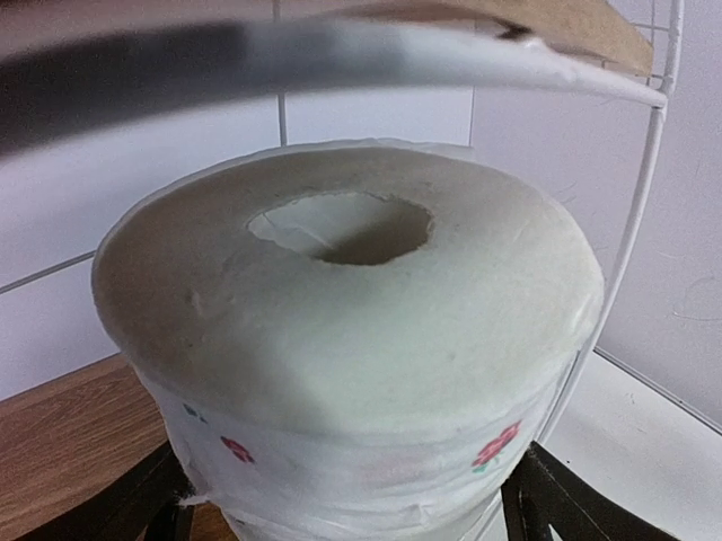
**Question:** Estimate the sideways and vertical offset of the white roll at (352,324) from the gripper's line of sight. I need it in centimeters. Just the number. Use signs: + is left and up.
**Answer:** [-0.1, +5.4]

